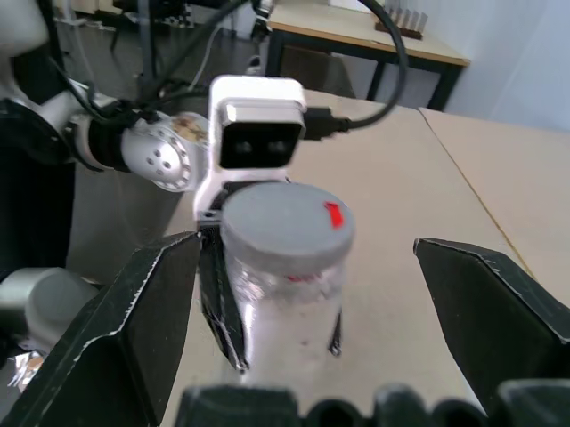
**What distance separates point 24,135 from the camera, in millimetres? Digits only.**
296

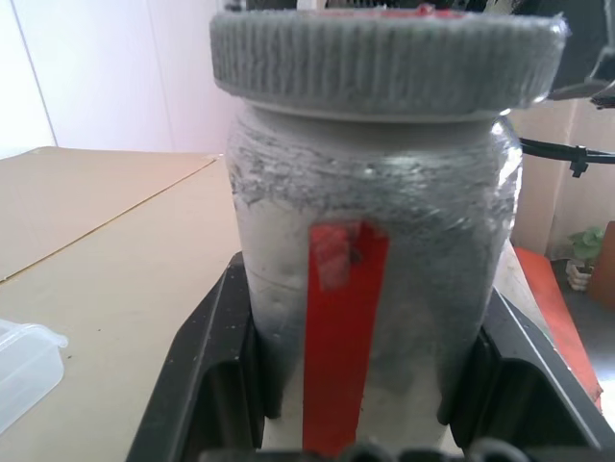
**What distance separates point 351,427 from the camera, in millimetres? Digits only.**
67

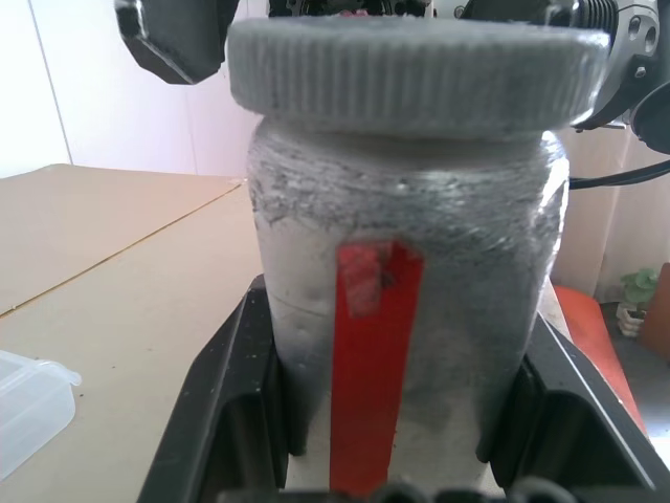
**What distance separates point 432,472 from the camera, in millimetres? Digits only.**
68

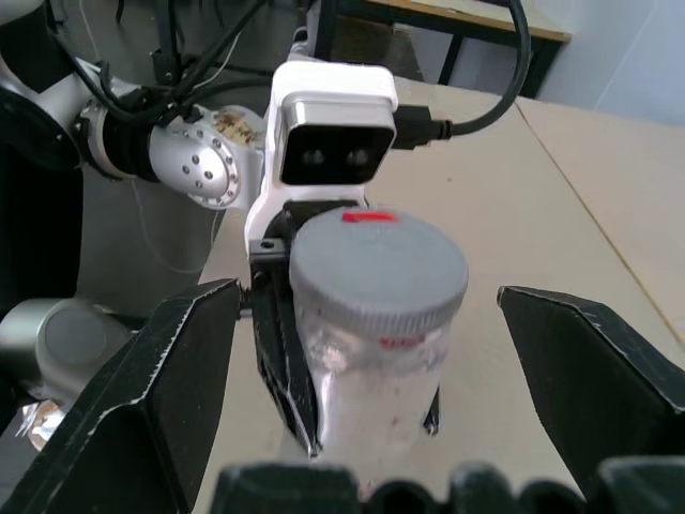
**What distance separates point 92,109 from the camera, in millimetres? Digits only.**
279

